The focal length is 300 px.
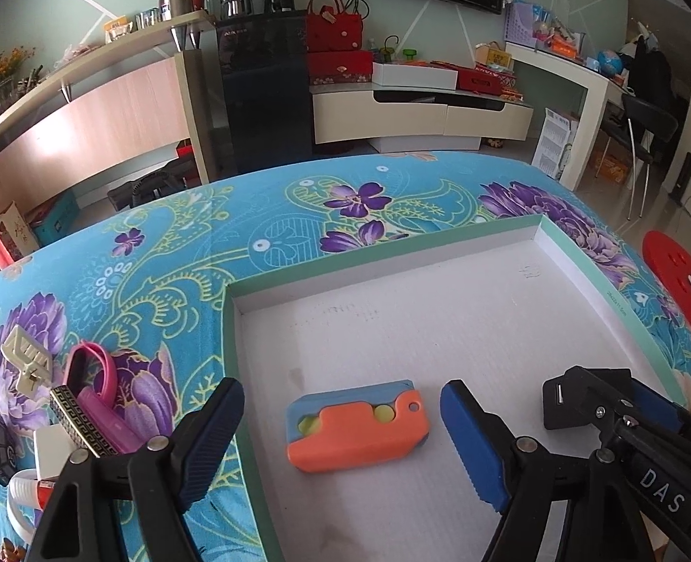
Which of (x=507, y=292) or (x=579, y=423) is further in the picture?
(x=507, y=292)

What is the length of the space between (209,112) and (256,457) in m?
1.352

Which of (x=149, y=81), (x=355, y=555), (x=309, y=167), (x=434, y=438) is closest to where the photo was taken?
(x=355, y=555)

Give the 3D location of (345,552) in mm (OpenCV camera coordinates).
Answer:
(1, 129, 101)

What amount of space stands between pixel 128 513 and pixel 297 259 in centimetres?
22.3

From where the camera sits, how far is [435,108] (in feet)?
3.911

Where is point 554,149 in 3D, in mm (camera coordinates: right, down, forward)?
(1130, -733, 1240)

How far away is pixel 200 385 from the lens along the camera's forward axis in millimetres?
167

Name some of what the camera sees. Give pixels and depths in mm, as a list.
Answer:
- orange-blue block (358,426): 130 mm

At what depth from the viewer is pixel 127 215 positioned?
0.947 feet

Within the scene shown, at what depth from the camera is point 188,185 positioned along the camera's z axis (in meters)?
1.115

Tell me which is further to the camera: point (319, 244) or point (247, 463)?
point (319, 244)

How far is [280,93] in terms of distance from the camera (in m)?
0.948

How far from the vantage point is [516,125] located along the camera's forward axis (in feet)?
4.512

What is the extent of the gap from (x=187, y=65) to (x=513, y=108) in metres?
1.556

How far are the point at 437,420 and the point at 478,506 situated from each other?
0.056 m

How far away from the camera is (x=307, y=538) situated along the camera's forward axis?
0.349 ft

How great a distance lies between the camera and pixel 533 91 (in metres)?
1.488
